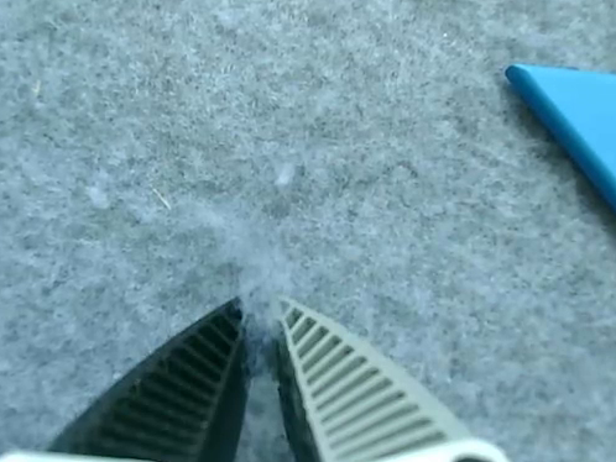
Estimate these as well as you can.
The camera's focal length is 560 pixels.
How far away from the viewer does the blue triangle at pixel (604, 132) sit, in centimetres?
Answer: 12 centimetres
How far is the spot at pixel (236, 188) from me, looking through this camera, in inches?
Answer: 5 inches
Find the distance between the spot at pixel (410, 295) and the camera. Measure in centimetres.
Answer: 13 centimetres
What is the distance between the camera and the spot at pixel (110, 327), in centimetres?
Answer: 13 centimetres
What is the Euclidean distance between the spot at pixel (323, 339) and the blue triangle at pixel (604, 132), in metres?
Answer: 0.08 metres
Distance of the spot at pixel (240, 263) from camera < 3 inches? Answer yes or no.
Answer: no
